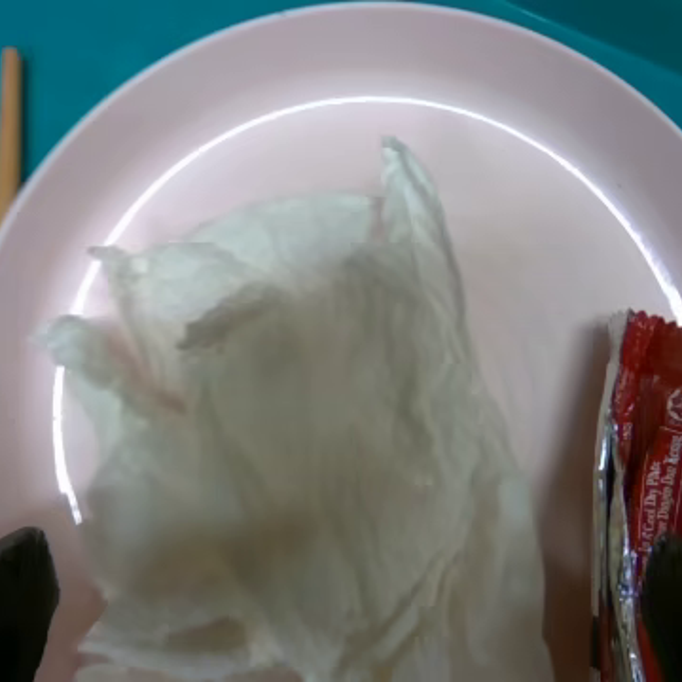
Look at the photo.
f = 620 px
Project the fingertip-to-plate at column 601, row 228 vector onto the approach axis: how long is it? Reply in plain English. 0.083 m.
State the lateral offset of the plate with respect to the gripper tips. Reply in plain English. Close to 0.065 m to the right.
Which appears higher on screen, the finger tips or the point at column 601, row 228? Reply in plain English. The point at column 601, row 228 is higher in the photo.
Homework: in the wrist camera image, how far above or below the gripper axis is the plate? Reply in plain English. 0.032 m up.
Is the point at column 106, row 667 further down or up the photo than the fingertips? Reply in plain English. The point at column 106, row 667 is further down in the photo.
